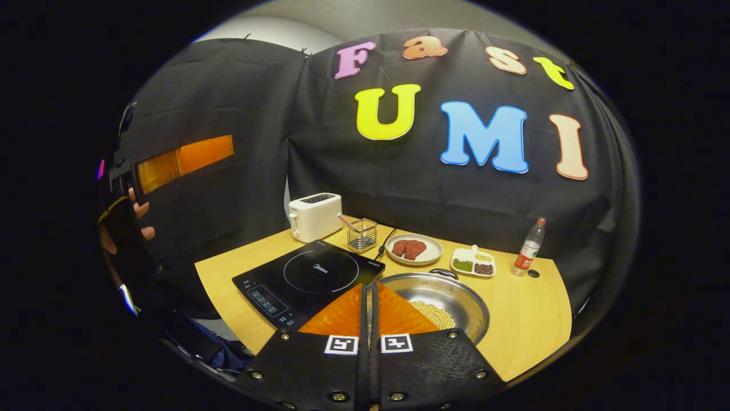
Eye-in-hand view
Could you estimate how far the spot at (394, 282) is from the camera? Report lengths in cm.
38.2 cm

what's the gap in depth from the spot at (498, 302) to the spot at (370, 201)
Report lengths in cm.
55.3 cm

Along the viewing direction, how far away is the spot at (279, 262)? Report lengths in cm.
46.0 cm

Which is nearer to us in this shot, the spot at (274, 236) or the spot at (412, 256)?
the spot at (412, 256)

